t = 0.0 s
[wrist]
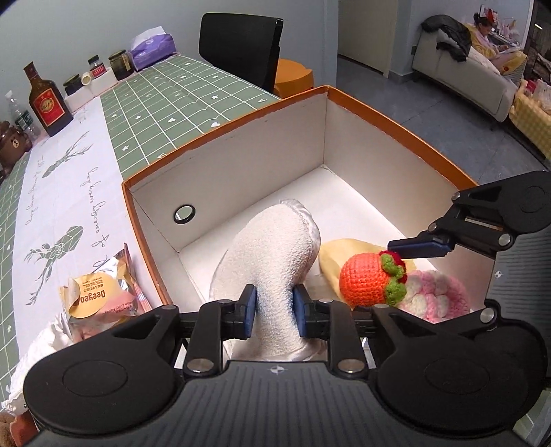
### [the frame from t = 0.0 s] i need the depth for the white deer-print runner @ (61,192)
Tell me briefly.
Roughly 14.0 inches.

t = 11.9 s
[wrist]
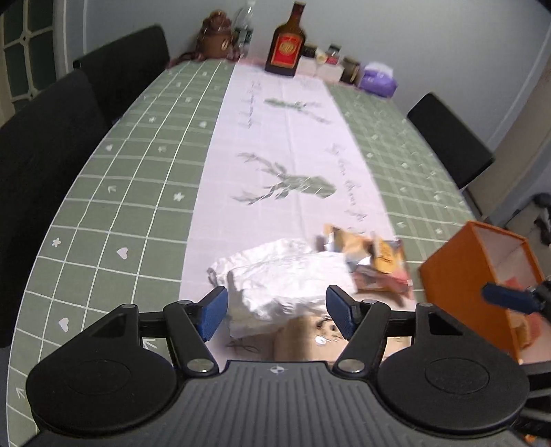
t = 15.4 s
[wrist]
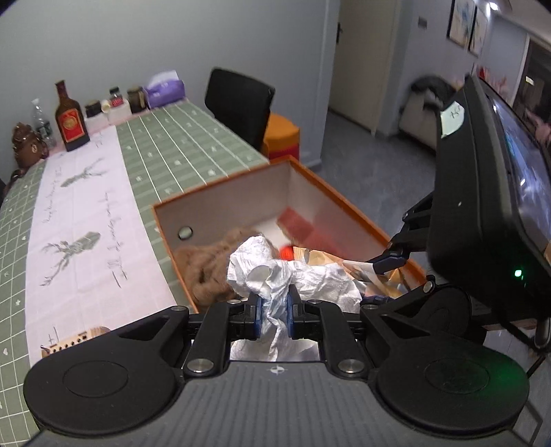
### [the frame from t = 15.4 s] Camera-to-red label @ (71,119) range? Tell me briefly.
22.7 inches.

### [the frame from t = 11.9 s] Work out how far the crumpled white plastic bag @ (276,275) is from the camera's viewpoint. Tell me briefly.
Estimated at 8.0 inches.

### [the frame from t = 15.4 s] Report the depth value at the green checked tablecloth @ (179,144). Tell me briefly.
I'd estimate 24.6 inches.

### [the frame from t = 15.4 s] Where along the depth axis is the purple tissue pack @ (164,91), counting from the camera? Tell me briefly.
31.8 inches from the camera.

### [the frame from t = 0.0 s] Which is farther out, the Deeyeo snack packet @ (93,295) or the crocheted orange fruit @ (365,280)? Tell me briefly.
the Deeyeo snack packet

